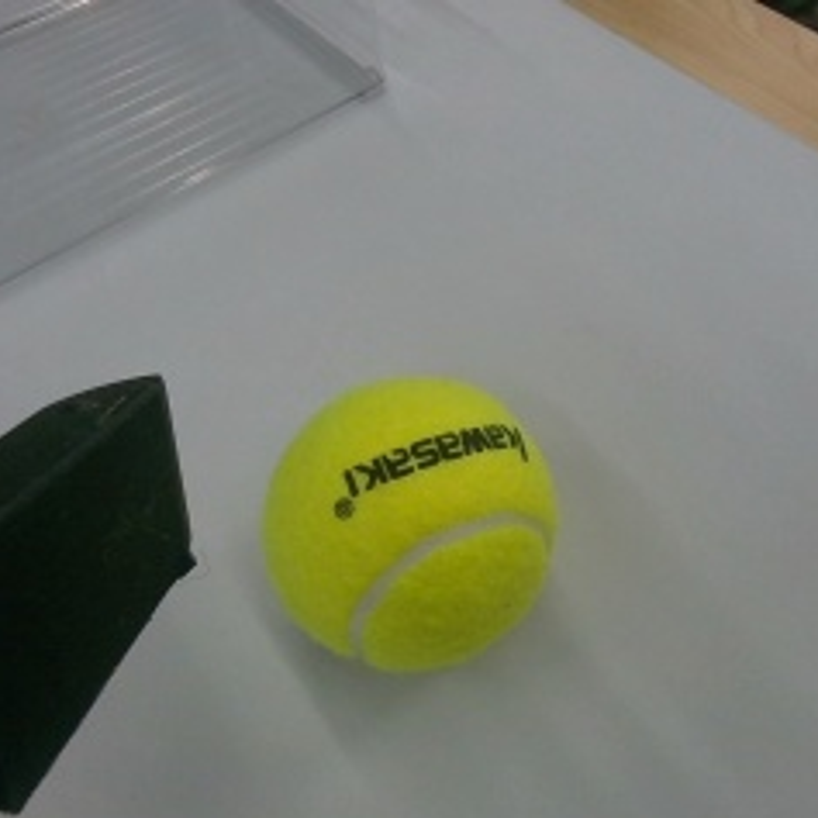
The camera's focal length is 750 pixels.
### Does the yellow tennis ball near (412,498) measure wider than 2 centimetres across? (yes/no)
yes

